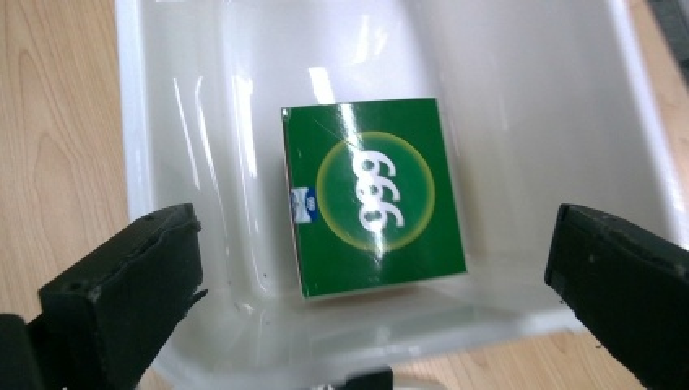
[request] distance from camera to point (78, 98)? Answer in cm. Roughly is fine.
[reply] 23 cm
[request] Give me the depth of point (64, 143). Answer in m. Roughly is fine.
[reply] 0.22 m
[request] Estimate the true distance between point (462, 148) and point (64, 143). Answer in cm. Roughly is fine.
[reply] 27 cm
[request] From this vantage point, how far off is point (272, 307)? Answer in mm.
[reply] 219 mm
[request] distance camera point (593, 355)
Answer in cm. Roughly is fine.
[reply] 24 cm
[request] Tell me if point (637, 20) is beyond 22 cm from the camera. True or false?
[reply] true
